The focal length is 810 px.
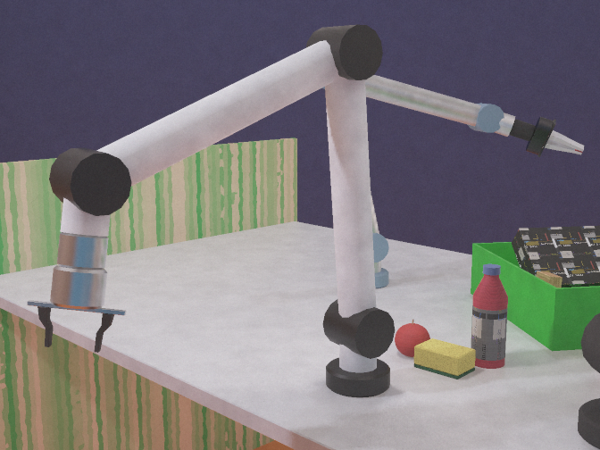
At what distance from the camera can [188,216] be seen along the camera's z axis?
2.472 m

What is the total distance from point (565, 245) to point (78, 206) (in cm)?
112.5

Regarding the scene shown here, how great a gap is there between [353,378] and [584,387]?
38.8cm

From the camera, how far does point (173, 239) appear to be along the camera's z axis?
96.21 inches

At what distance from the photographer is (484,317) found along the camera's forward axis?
1410 millimetres

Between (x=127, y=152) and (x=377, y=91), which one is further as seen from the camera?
(x=377, y=91)

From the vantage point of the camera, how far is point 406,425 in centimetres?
119.7

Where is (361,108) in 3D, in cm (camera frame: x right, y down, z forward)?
(9.2, -17.6, 122.1)

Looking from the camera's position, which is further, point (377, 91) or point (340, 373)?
point (377, 91)

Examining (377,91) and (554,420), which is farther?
(377,91)

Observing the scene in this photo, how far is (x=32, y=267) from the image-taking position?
213.0 cm

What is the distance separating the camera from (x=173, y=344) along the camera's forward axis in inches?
60.92

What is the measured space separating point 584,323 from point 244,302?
727 millimetres

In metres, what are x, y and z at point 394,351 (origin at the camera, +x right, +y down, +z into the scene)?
(0.176, 0.236, 1.511)

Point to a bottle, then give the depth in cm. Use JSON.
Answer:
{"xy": [489, 320], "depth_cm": 140.8}

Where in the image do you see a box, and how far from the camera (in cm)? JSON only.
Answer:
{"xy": [570, 254], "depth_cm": 173.3}

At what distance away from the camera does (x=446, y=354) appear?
4.533 ft

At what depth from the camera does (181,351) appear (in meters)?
1.508

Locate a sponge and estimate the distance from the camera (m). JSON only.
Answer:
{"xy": [445, 358], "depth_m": 1.384}

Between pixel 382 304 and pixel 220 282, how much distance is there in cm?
42.8
